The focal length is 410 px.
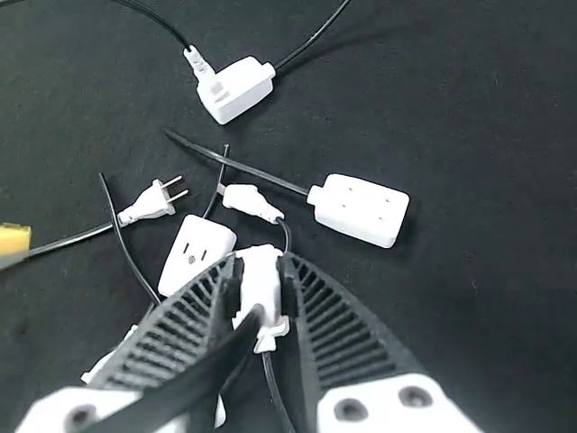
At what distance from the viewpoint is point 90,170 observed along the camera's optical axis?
0.30 m

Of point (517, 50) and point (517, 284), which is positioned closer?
point (517, 284)

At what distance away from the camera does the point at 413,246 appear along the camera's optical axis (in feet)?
0.77

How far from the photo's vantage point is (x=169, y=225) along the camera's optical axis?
10.51 inches

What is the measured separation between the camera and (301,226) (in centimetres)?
25.1

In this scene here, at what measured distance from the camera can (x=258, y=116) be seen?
29.3cm

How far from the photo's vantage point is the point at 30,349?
0.24m

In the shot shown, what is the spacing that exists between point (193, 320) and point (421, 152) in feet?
0.67

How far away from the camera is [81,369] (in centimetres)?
23.5

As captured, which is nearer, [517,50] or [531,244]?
[531,244]

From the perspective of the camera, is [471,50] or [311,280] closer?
[311,280]

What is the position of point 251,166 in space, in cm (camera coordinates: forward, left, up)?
(27.6, 2.1, 3.0)

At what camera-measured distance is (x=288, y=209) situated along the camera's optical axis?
0.26 meters

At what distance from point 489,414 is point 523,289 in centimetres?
6.5

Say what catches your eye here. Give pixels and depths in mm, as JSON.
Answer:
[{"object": "white two-prong plug", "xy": [262, 287], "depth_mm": 124}]

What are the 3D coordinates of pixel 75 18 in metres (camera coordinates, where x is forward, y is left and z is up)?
(0.379, 0.192, 0.177)

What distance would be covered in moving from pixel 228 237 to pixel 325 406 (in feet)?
0.54
